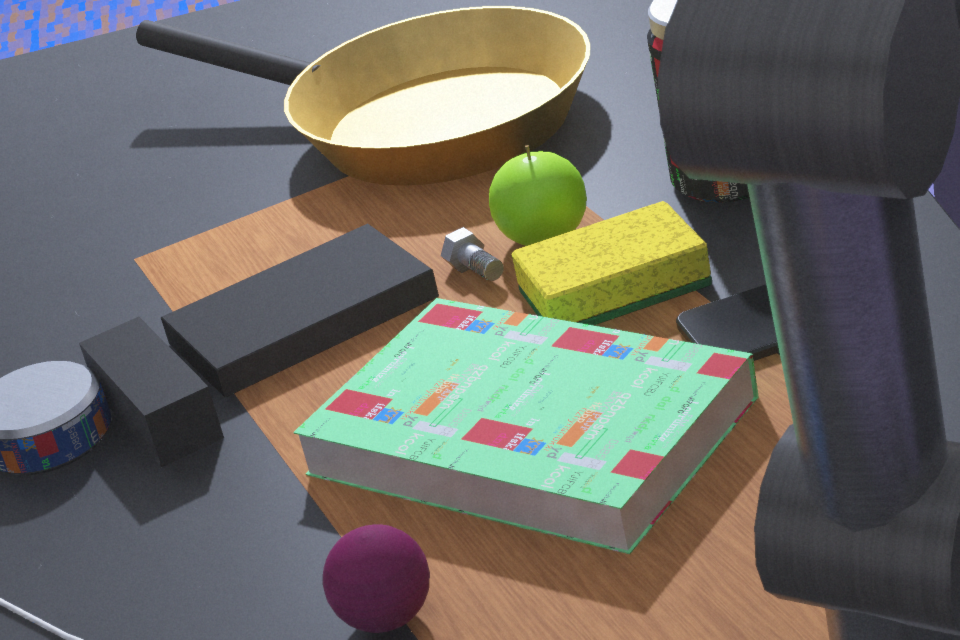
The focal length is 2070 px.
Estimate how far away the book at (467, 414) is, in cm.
127.0
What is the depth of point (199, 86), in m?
1.772
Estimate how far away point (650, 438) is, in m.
1.146
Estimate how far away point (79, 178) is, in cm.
166.0
